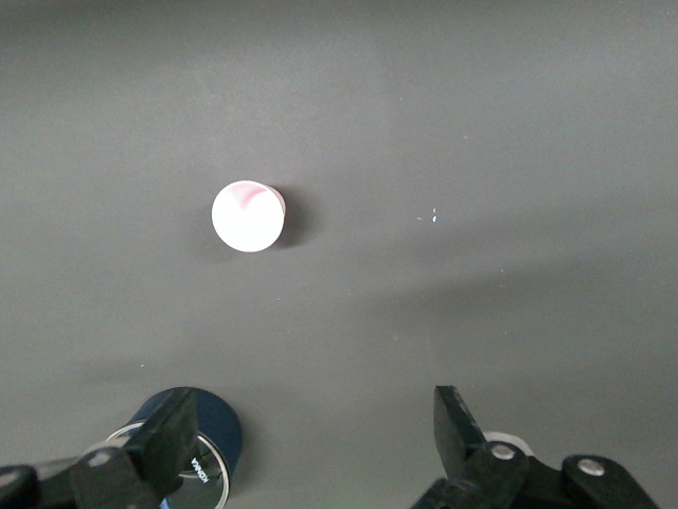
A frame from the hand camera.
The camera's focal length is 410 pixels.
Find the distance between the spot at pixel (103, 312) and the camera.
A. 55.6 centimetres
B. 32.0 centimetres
A
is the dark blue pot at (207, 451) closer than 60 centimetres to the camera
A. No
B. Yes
B
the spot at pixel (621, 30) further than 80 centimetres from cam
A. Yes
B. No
B
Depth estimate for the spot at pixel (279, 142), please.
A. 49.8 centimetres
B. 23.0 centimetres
A
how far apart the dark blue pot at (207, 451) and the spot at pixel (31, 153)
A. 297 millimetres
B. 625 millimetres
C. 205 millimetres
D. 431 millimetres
D
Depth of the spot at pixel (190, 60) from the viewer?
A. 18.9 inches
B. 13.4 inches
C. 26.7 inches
A
